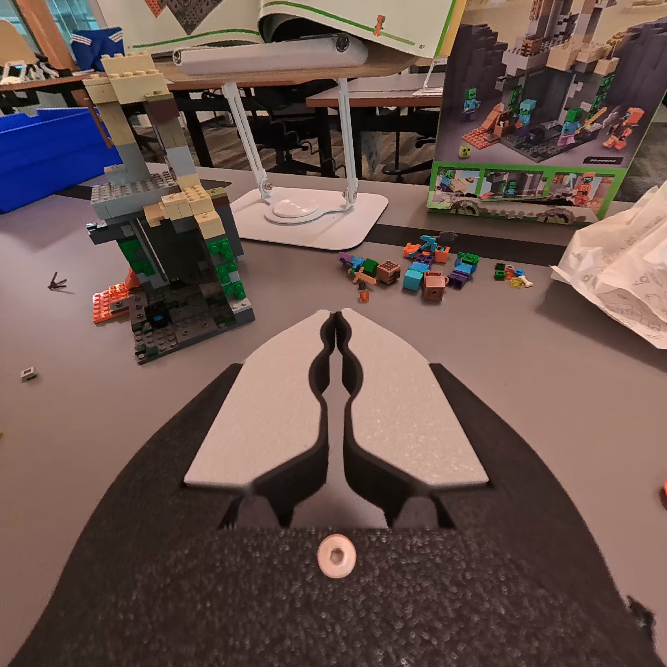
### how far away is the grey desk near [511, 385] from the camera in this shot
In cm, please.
20.9 cm

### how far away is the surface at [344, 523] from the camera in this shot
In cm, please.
15.9 cm

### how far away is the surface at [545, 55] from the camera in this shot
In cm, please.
28.8 cm

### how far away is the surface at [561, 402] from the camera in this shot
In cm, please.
19.7 cm

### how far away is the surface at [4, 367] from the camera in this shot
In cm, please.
26.1 cm

